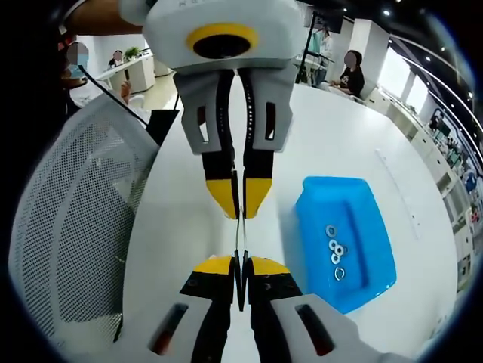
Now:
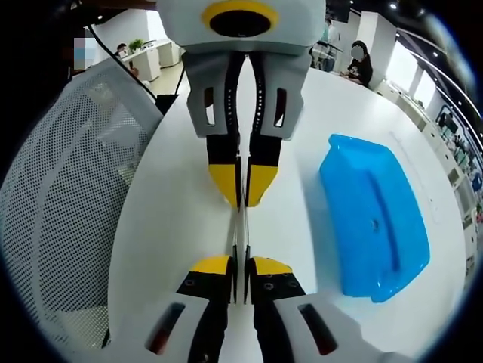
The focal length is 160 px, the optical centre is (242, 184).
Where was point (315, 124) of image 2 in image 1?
[297, 155]
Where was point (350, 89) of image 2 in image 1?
[338, 104]
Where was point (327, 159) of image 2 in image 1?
[301, 198]
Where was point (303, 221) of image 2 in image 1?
[278, 251]
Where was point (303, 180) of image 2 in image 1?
[281, 215]
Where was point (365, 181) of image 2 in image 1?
[341, 210]
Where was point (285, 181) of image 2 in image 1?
[265, 217]
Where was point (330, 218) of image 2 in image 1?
[303, 248]
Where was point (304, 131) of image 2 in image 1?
[286, 165]
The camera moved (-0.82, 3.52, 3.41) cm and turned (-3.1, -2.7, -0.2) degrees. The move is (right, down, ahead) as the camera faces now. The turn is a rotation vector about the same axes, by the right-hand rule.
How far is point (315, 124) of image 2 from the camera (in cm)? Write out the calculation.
In image 1: (297, 155)
Lens distortion: too large to triangulate
Depth ≈ 24.5 cm
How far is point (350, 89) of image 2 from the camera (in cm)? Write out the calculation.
In image 1: (338, 104)
Lens distortion: too large to triangulate
Depth ≈ 43.8 cm
